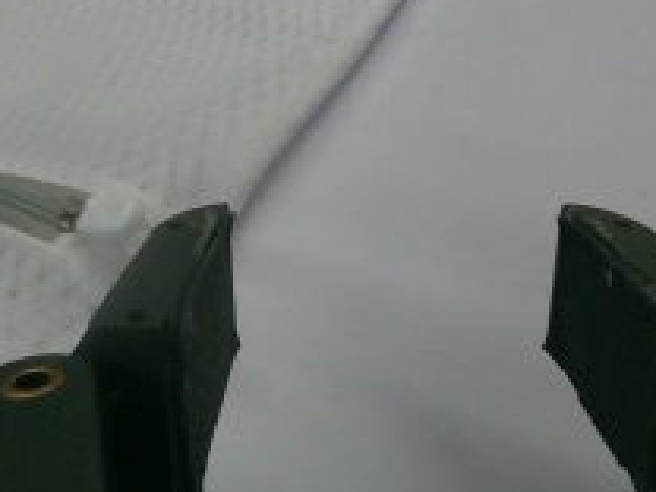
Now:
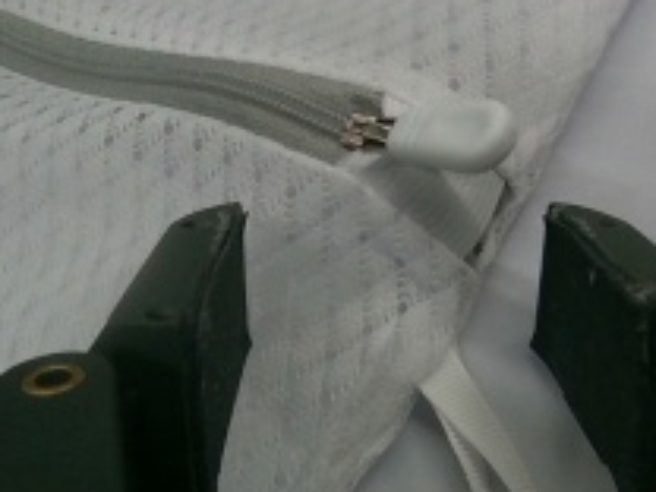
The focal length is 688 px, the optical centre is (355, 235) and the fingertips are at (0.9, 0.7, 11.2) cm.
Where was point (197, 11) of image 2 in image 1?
out of view
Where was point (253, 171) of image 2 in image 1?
out of view
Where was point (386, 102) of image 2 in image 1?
[90, 200]
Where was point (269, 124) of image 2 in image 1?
[12, 217]
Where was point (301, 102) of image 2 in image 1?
[33, 201]
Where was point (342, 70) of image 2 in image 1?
[66, 179]
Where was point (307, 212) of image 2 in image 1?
[27, 276]
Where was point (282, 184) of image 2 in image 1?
[14, 257]
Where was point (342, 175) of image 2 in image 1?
[53, 249]
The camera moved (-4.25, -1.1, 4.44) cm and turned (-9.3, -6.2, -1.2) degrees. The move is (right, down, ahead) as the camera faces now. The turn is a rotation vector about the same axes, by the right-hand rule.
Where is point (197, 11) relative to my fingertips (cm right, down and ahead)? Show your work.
Match in image 1: out of view, so can't triangulate
Depth ~ 15.8 cm
Right of the camera = (x - centre x) * depth / focal length = (197 - 355) * 15.8 / 688 = -3.6 cm
Down from the camera = (y - centre y) * depth / focal length = (11 - 235) * 15.8 / 688 = -5.1 cm
Offset = (right, down, depth) - fingertips = (-3.6, -5.1, 15.8) - (0.9, 0.7, 11.2) = (-4.5, -5.8, 4.6) cm
Would the fingertips close on that exact spot? no
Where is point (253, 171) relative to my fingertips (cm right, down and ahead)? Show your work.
Match in image 1: out of view, so can't triangulate
Depth ~ 11.3 cm
Right of the camera = (x - centre x) * depth / focal length = (253 - 355) * 11.3 / 688 = -1.7 cm
Down from the camera = (y - centre y) * depth / focal length = (171 - 235) * 11.3 / 688 = -1.1 cm
Offset = (right, down, depth) - fingertips = (-1.7, -1.1, 11.3) - (0.9, 0.7, 11.2) = (-2.6, -1.8, 0.1) cm
Would the fingertips close on that exact spot? maybe
